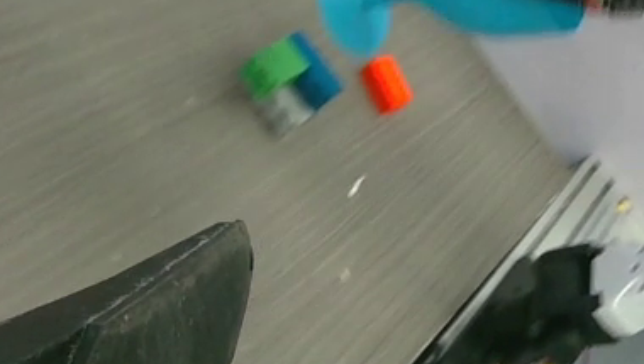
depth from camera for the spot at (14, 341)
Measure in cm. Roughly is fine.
Roughly 9 cm.
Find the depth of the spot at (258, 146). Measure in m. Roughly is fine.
Roughly 0.65 m.
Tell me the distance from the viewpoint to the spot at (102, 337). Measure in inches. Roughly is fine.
Roughly 4 in.
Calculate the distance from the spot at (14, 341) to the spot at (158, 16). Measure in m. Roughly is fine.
Roughly 0.59 m.
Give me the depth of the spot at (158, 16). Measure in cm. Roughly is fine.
Roughly 65 cm.
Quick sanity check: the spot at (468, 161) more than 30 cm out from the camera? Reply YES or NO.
YES.
